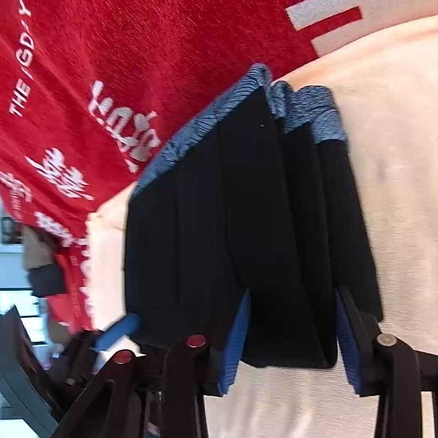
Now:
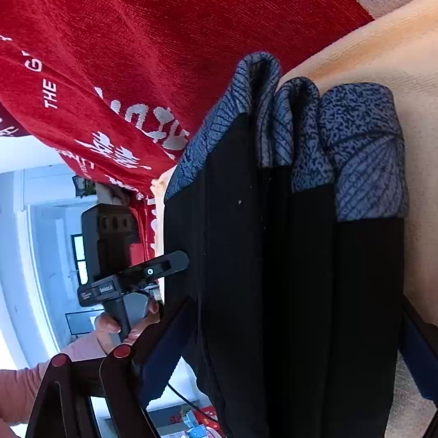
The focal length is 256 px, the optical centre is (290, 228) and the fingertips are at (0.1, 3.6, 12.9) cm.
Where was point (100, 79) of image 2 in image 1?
[106, 74]
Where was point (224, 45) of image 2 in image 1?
[222, 64]
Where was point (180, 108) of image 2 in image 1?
[168, 111]
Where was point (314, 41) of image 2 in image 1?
[280, 69]
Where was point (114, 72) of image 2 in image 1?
[122, 70]
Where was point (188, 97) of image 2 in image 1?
[181, 101]
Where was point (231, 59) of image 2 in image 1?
[222, 75]
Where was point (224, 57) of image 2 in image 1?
[219, 72]
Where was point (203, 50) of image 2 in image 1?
[209, 63]
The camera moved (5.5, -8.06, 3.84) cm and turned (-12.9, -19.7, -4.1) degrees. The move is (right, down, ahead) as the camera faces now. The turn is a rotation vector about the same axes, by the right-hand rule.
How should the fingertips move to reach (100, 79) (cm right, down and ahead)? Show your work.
Match in image 1: (106, 74)
Lens distortion: large, but it mostly cancels out here
Without the rotation = (106, 74) rotated by (12.9, 19.7, 4.1) degrees = (211, 8)
Disparity in x = 211 - 100 = 111 px
Pixels from centre = 211 - 290 = -79 px
Depth = (focal length * move right - pixels from centre * move ahead) / disparity = (256 * 5.5 - (-79) * 3.84) / 111 = (1408 - (-303.36)) / 111 = 1711.36 / 111 = 15.4 cm
Right of the camera ~ -17.4 cm
Down from the camera ~ -13.6 cm
From the fingertips = (right, down, depth) - fingertips = (-17.4, -13.6, 15.4) - (0.1, 3.6, 12.9) = (-17.5, -17.2, 2.5) cm
Between the fingers? no
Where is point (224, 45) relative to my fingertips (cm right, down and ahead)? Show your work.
Match in image 1: (222, 64)
Lens distortion: large, but it mostly cancels out here
Without the rotation = (222, 64) rotated by (12.9, 19.7, 4.1) degrees = (324, -29)
Disparity in x = 324 - 224 = 100 px
Pixels from centre = 324 - 290 = 34 px
Depth = (focal length * move right - pixels from centre * move ahead) / disparity = (256 * 5.5 - 34 * 3.84) / 100 = (1408 - 130.56) / 100 = 1277.44 / 100 = 12.8 cm
Right of the camera ~ -4.2 cm
Down from the camera ~ -11.6 cm
From the fingertips = (right, down, depth) - fingertips = (-4.2, -11.6, 12.8) - (0.1, 3.6, 12.9) = (-4.3, -15.2, -0.1) cm
Between the fingers? no
